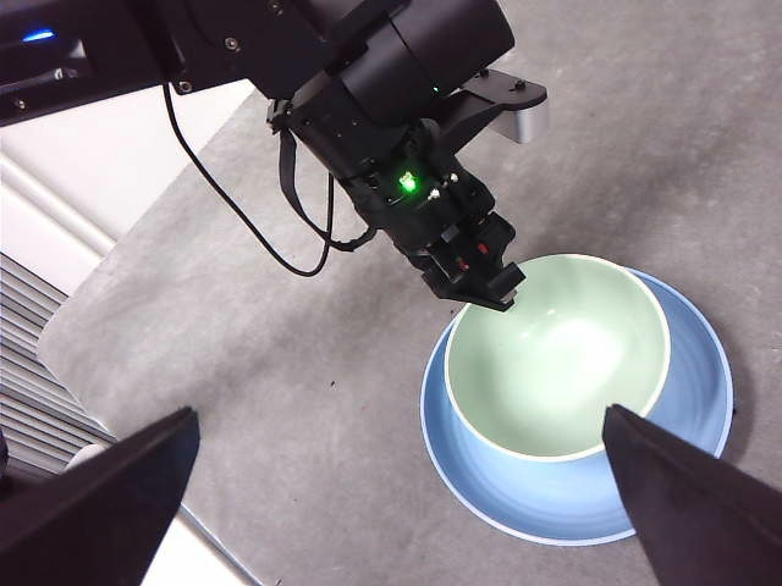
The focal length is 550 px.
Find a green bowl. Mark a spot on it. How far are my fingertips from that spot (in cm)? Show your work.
Where the fingertips would meet: pixel (405, 423), depth ≈ 12.3 cm
Green bowl: pixel (535, 371), depth ≈ 39.4 cm
Forward = object depth − fingertip depth = 39.4 − 12.3 = 27.1 cm
Right of the fingertips ≈ 9.6 cm
Down from the fingertips ≈ 2.8 cm
Total distance = √(forward² + right² + down²) = √(27.1² + 9.6² + 2.8²) = 28.9 cm
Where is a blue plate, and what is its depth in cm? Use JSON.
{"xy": [555, 503], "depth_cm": 34.5}
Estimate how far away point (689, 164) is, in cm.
44.7
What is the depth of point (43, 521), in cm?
7.7
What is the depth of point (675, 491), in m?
0.095
